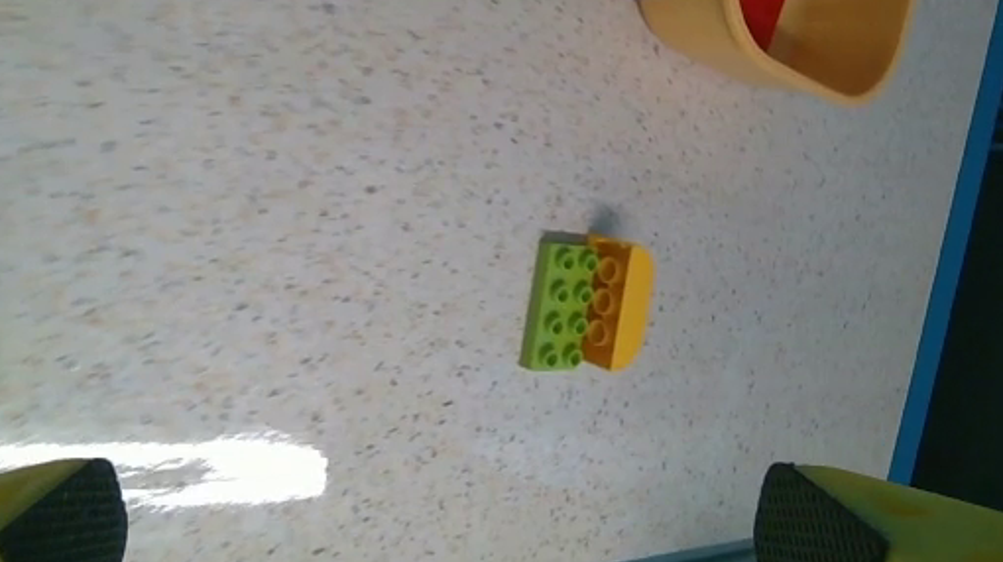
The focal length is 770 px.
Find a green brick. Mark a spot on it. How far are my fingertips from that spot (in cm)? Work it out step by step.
Where the fingertips would meet: pixel (439, 501), depth ≈ 9.3 cm
Green brick: pixel (567, 266), depth ≈ 37.2 cm
Forward = object depth − fingertip depth = 37.2 − 9.3 = 27.9 cm
Right of the fingertips ≈ 6.6 cm
Down from the fingertips ≈ -1.2 cm
Total distance = √(forward² + right² + down²) = √(27.9² + 6.6² + (-1.2)²) = 28.7 cm
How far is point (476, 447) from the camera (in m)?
0.372
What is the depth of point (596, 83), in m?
0.380
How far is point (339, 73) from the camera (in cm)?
30.1
